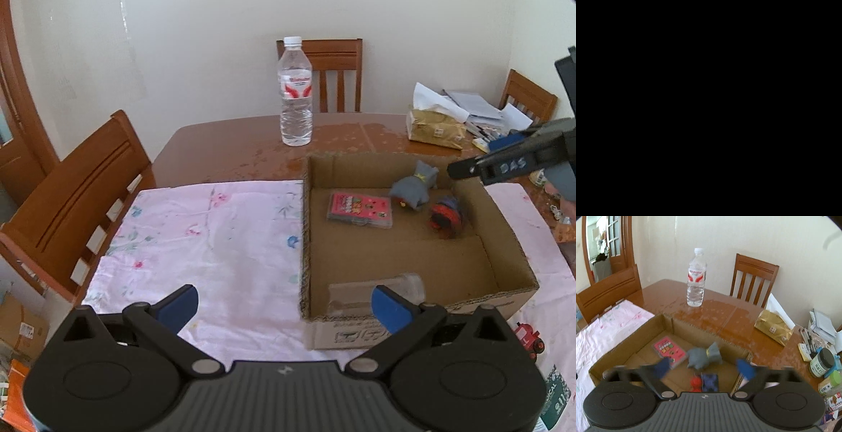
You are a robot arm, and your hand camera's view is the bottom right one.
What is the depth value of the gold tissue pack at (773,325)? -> 34.6 centimeters
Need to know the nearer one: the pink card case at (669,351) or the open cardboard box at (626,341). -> the open cardboard box
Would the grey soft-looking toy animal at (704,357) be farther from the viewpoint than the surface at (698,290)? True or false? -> false
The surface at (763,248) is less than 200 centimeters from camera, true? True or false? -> true
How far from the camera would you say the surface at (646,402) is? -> 4.7 centimeters
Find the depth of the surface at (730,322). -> 41.6 centimeters
